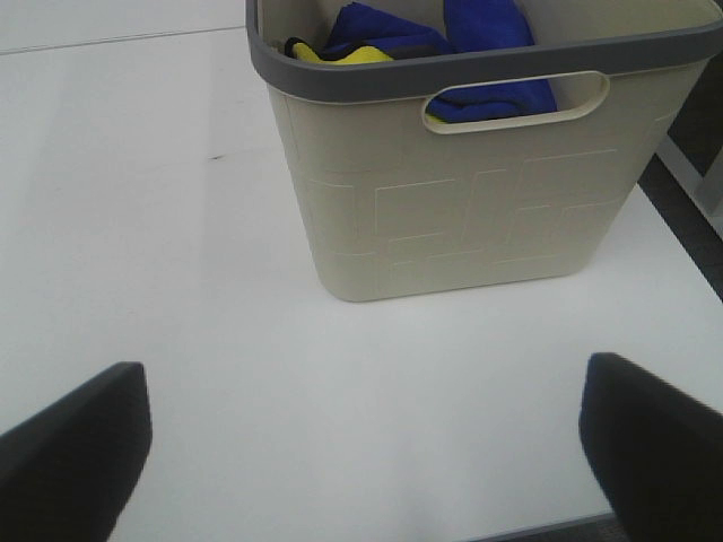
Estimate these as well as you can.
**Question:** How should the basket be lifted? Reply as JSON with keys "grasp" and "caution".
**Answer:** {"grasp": "hold it by the rim or handle opening", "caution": "keep it level so the contents stay inside"}

**Question:** State how much farther from the camera the surface at (x=244, y=64) is than the surface at (x=617, y=162).
**Answer:** about 31.8 centimetres

**Question:** Depth of the beige basket at (x=475, y=215) from the viewer?
**Answer:** about 35.7 centimetres

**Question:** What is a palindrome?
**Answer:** A palindrome is a word or phrase that reads the same forwards and backwards.

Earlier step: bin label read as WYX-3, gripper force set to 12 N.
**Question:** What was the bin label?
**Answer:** The bin label was WYX-3.

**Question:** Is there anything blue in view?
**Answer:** Yes, blue fabric-like items.

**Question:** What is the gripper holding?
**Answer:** Nothing.

